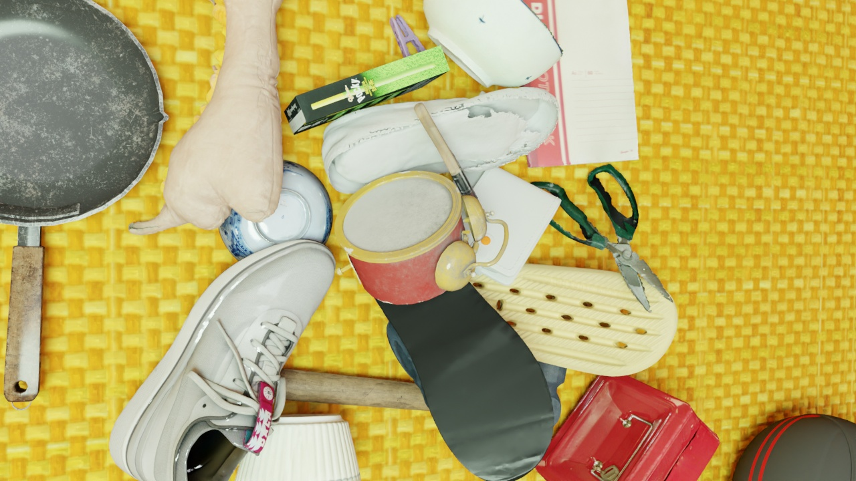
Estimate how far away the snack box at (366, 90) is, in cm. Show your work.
Edge pixels: (286, 117), (447, 60)
True size parallel to the image plane: about 16.5 cm
Size in the image = sqrt((447 - 286)^2 + (117 - 60)^2) = 171 px
Focal length: about 610 px
Depth = focal length * true size / size in the image = 610 * 16.5 / 171 = 58.9 cm
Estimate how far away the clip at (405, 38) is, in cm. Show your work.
Edge pixels: (394, 16), (410, 55)
True size parallel to the image plane: about 4.4 cm
Size in the image = sqrt((410 - 394)^2 + (55 - 16)^2) = 42 px
Depth = focal length * true size / size in the image = 610 * 4.4 / 42 = 63.9 cm
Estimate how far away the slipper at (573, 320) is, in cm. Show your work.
Edge pixels: (472, 284), (677, 319)
True size parallel to the image plane: about 23.0 cm
Size in the image = sqrt((677 - 472)^2 + (319 - 284)^2) = 208 px
Depth = focal length * true size / size in the image = 610 * 23.0 / 208 = 67.5 cm
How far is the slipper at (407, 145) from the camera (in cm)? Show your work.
Edge pixels: (322, 155), (557, 122)
True size parallel to the image plane: about 23.9 cm
Size in the image = sqrt((557 - 322)^2 + (155 - 122)^2) = 237 px
Depth = focal length * true size / size in the image = 610 * 23.9 / 237 = 61.5 cm
